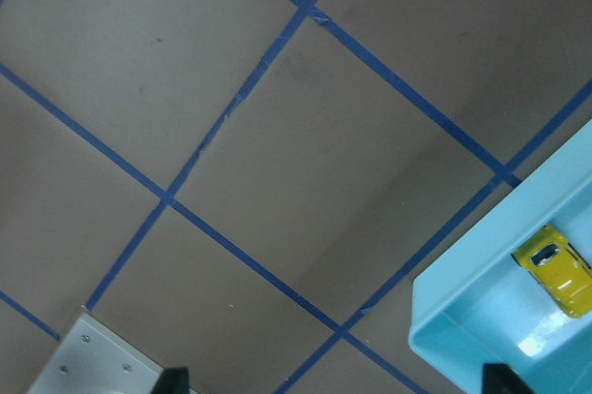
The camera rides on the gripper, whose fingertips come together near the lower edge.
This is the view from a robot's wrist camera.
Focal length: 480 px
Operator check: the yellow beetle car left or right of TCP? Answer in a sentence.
Relative to the gripper, the yellow beetle car is on the right.
